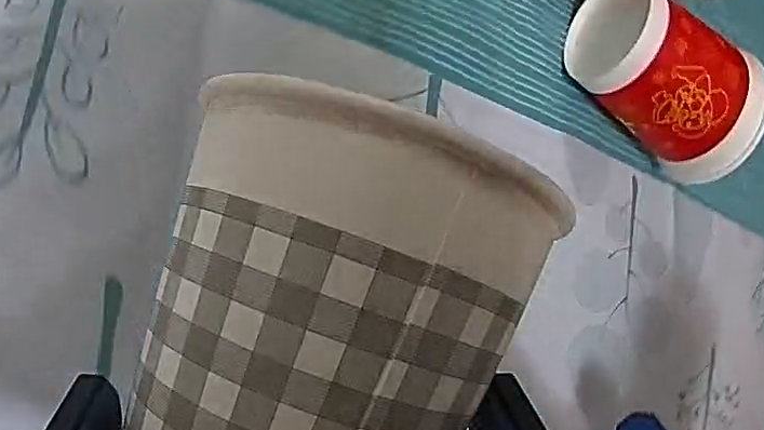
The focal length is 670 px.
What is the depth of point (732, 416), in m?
0.327
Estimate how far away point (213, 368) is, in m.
0.093
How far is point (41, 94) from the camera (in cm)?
16.4
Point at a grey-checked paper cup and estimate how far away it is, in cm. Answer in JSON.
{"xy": [358, 254], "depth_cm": 8.8}
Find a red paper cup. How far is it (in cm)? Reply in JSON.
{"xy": [695, 98], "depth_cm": 22.5}
